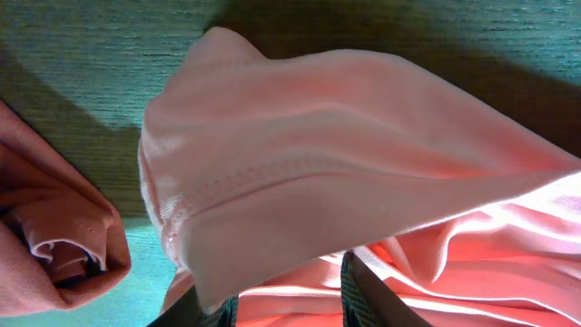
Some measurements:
What is the current distance between the fingertips and the pink fabric at (321, 153)?
(A) 47 mm (B) 33 mm
A
